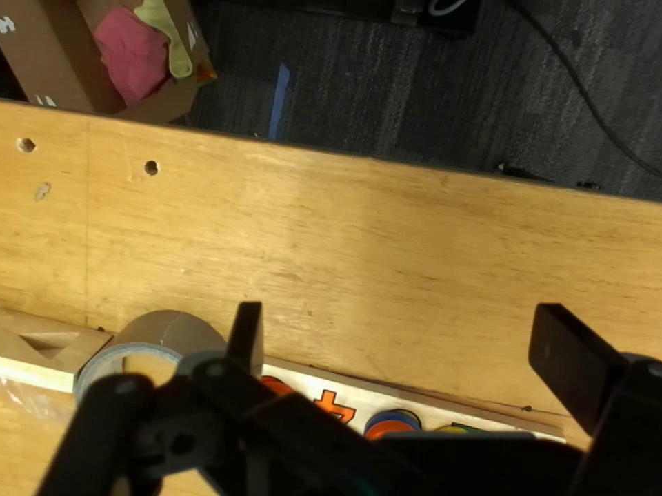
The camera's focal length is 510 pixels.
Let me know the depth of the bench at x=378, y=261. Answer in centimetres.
Around 31.6 centimetres
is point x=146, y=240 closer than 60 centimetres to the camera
Yes
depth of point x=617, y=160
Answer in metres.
Around 1.174 metres
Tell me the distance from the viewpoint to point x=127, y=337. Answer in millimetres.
Around 300 millimetres
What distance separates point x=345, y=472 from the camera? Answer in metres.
Around 0.078 metres
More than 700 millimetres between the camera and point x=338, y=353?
No
